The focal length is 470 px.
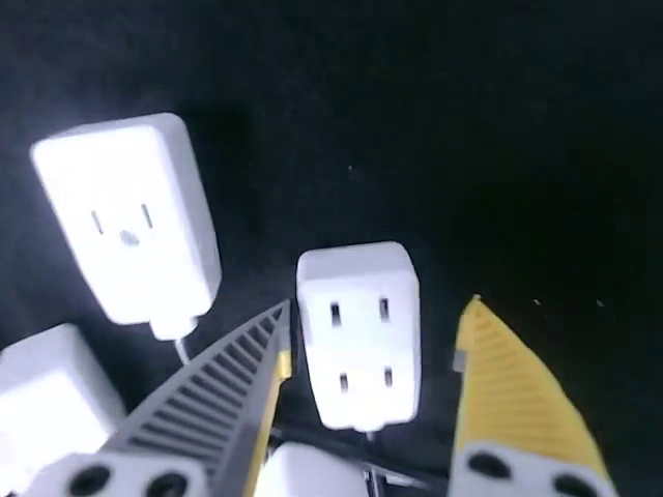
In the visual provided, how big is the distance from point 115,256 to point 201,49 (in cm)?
5.3

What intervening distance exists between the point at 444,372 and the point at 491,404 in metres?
0.06

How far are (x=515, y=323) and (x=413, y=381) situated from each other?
3.9 centimetres

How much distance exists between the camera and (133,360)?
14.7 cm

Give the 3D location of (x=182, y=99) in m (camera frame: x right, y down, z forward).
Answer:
(-0.034, -0.035, 0.116)

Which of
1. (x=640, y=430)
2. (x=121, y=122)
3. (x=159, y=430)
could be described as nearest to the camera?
(x=159, y=430)

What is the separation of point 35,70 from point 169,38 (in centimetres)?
3.5

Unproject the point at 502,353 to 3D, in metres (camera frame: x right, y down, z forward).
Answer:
(0.040, 0.025, 0.104)

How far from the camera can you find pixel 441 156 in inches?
4.69

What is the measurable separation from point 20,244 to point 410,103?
0.11m

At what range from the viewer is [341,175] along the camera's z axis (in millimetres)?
122

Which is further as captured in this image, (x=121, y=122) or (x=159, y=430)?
(x=121, y=122)

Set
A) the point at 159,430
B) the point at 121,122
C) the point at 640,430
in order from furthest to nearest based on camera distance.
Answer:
the point at 640,430, the point at 121,122, the point at 159,430

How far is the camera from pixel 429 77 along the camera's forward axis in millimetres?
112

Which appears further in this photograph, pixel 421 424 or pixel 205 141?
pixel 421 424

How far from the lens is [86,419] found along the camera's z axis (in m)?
0.12

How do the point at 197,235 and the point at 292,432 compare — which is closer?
the point at 197,235

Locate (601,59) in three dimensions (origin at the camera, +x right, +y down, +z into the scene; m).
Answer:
(0.065, -0.042, 0.109)

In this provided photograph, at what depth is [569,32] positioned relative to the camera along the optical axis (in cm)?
10.7

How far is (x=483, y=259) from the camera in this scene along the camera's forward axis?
0.424 feet

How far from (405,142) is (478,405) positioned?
0.207ft

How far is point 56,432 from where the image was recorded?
0.412ft

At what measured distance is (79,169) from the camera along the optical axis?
0.339 feet
